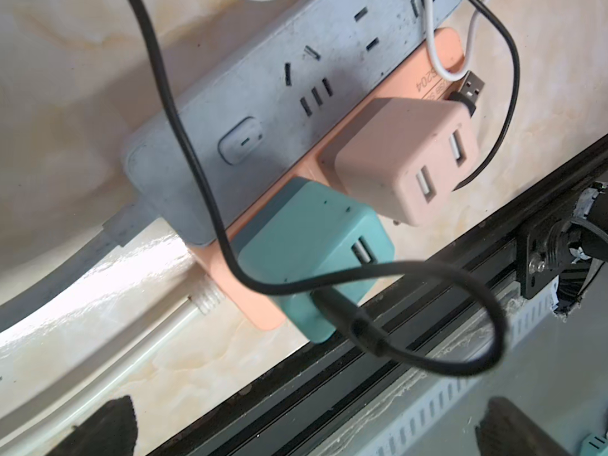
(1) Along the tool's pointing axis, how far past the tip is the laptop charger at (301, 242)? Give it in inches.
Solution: approx. 1.6 in
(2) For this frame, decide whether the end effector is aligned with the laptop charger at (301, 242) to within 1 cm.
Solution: nope
